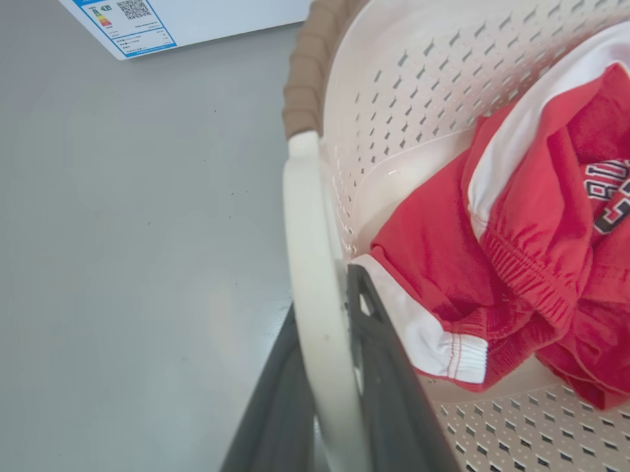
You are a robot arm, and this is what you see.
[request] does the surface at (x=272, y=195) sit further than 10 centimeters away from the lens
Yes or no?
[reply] yes
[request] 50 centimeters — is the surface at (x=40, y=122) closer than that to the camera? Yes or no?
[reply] yes
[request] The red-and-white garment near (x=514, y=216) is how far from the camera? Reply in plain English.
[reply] The distance between the lens and the red-and-white garment near (x=514, y=216) is 14.6 centimeters.
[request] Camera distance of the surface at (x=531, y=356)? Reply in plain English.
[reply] The distance between the lens and the surface at (x=531, y=356) is 19.9 centimeters.
